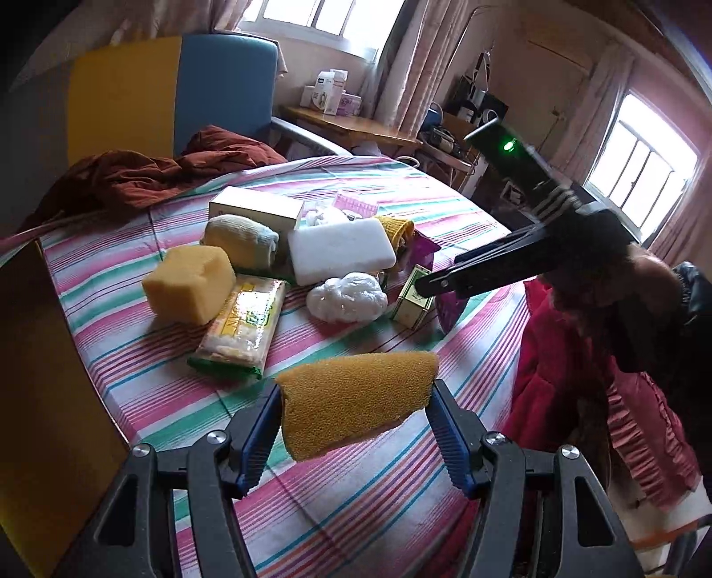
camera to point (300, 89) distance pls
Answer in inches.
Somewhere near 40.7 in.
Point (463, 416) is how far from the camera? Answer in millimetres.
It's about 85 mm away.
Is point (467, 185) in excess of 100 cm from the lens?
yes
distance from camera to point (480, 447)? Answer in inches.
Approximately 2.7 in.
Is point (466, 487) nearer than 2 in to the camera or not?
no
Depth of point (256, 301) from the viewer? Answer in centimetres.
It's 21.0 cm away.
